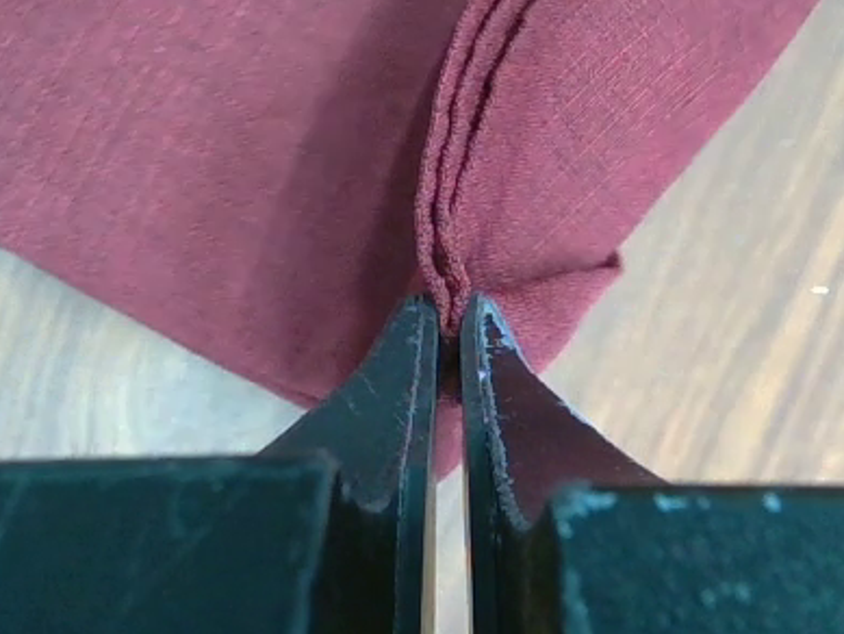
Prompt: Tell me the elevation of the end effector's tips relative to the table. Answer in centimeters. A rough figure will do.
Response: 7

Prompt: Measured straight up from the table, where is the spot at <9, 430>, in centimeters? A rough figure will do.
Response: 0

